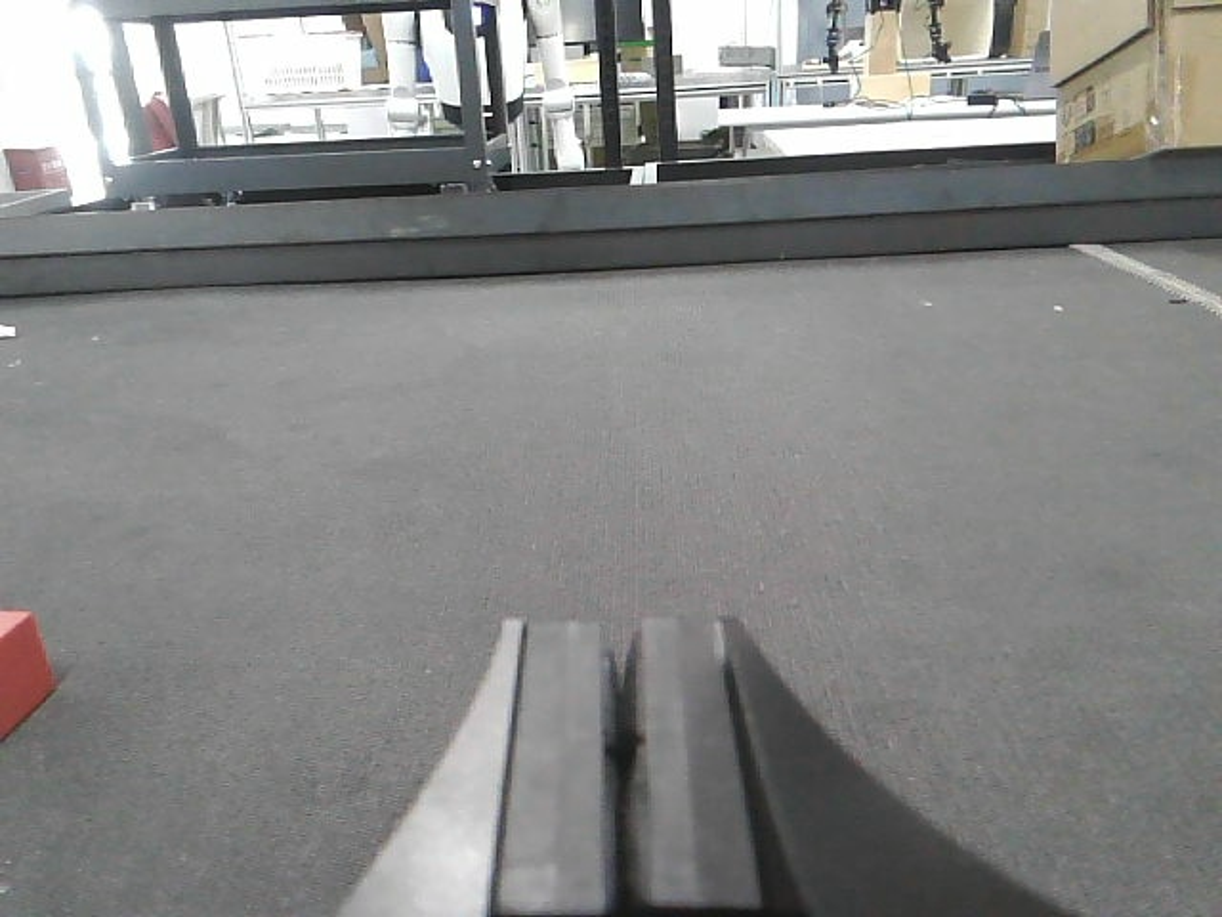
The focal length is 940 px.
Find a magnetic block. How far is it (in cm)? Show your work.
Location: (21, 669)
Endpoints: (28, 612), (28, 717)
Size in the image = 717 - 612 = 105 px
Physical size: about 3.8 cm
Distance from the camera = focal length * physical size / size in the image = 940 * 3.8 / 105 = 34.0 cm
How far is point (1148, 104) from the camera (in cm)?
84.6
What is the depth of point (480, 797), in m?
0.083
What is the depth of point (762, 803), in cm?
7.9
